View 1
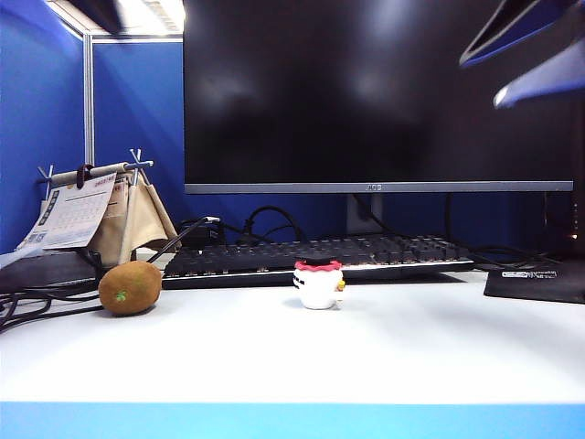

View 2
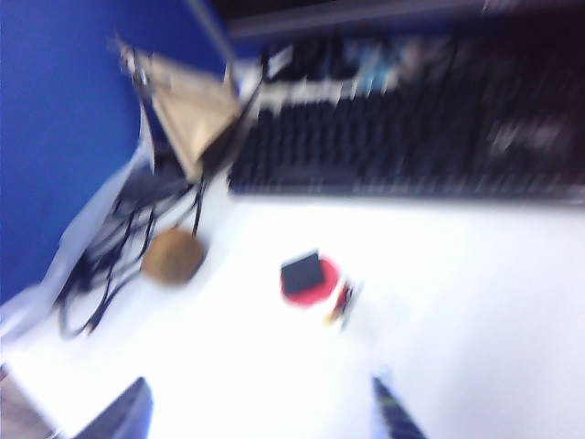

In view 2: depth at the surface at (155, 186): 58 cm
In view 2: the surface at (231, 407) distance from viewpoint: 34 cm
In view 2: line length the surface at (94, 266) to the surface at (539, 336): 52 cm
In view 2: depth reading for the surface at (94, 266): 56 cm
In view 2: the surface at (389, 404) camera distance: 9 cm
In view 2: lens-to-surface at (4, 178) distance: 52 cm
